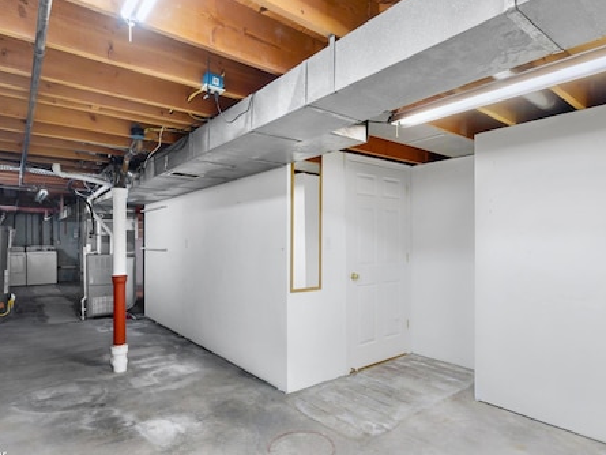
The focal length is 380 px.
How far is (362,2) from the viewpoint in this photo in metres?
1.95

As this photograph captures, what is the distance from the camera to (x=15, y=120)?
10.8 feet

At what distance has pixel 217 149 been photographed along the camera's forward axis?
3013mm

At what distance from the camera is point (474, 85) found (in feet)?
7.90

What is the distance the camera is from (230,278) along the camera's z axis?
4460mm

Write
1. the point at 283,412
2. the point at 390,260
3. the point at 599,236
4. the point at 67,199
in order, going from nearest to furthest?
the point at 599,236, the point at 283,412, the point at 390,260, the point at 67,199

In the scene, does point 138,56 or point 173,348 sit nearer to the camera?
point 138,56

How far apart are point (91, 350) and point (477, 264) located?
187 inches

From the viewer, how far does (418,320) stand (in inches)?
182

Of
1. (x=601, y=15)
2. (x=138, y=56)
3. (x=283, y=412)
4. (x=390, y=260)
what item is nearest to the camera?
(x=601, y=15)

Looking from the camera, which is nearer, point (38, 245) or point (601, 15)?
point (601, 15)

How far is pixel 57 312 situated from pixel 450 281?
7318 mm

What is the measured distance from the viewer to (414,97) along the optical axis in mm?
1848

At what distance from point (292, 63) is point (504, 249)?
7.44 feet

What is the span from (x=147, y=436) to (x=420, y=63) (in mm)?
2988

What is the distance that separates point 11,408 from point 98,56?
3067mm

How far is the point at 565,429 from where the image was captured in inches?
109

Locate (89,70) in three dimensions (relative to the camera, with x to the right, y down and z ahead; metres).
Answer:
(-1.32, -0.98, 2.43)

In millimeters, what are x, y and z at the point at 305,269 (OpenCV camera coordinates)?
(32, 428, 3934)

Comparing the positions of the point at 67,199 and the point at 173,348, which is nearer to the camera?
the point at 173,348

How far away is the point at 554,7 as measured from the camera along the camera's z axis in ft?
3.70

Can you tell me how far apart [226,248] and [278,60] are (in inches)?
107

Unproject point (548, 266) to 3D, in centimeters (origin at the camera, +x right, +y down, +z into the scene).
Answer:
(189, 30, 289)
